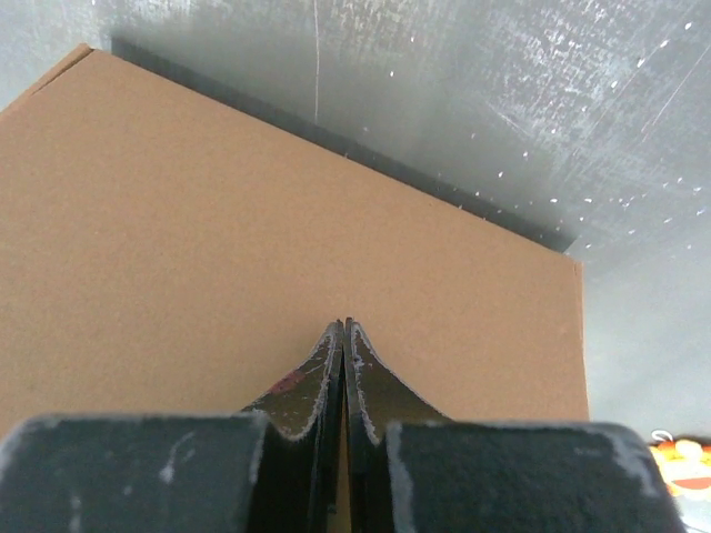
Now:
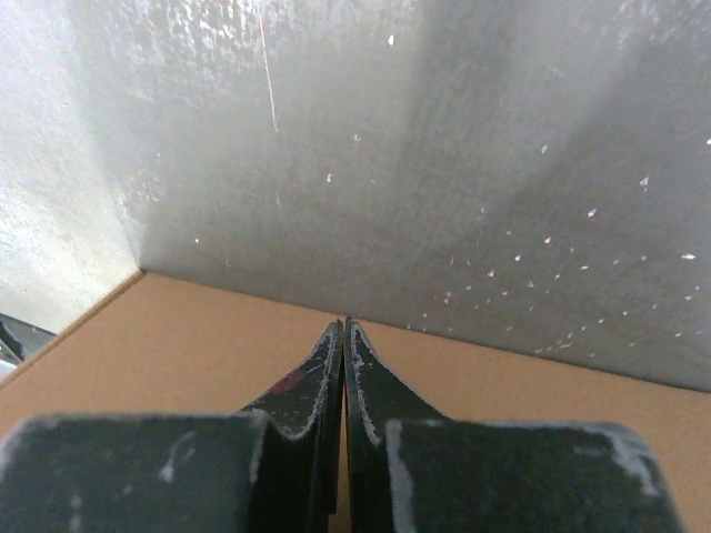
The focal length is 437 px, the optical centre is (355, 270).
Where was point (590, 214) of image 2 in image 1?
[499, 175]
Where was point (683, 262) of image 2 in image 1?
[551, 204]
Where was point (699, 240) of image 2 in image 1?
[557, 189]
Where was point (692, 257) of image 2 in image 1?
[555, 200]
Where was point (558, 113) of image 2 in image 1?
[479, 115]
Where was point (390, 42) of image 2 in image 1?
[391, 74]
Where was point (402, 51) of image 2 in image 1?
[397, 79]
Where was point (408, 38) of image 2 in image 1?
[401, 73]
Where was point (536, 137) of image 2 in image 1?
[468, 128]
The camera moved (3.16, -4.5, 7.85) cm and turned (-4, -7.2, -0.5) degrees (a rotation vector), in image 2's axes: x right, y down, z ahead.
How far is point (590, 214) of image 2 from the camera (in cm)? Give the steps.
Match in image 1: (499, 175)
Lens distortion: small
Corrected for the turn = (499, 175) rotated by (4, 7.2, 0.5) degrees = (567, 138)
Parallax in y = 138 - 214 = -76 px
Pixels from centre = 138 - 270 = -132 px
Depth = (focal length × move down - pixels from centre × move ahead) / parallax = (437 × (-4.5) - (-132) × 7.85) / (-76) = (-1966.5 - (-1036.2)) / (-76) = -930.3 / (-76) = 12.2 cm
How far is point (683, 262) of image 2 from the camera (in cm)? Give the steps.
Match in image 1: (551, 204)
Lens distortion: small
Corrected for the turn = (551, 204) rotated by (4, 7.2, 0.5) degrees = (625, 169)
Parallax in y = 169 - 262 = -93 px
Pixels from centre = 169 - 270 = -101 px
Depth = (focal length × move down - pixels from centre × move ahead) / parallax = (437 × (-4.5) - (-101) × 7.85) / (-93) = (-1966.5 - (-792.85)) / (-93) = -1173.65 / (-93) = 12.6 cm
